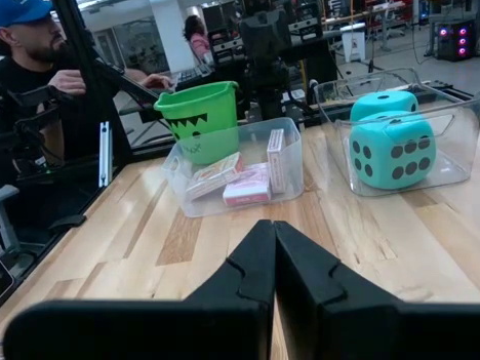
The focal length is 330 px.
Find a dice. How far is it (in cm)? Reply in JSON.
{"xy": [391, 141], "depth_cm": 39.8}
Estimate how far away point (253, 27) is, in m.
0.51
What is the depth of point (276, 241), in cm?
8.8
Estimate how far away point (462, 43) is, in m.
4.17
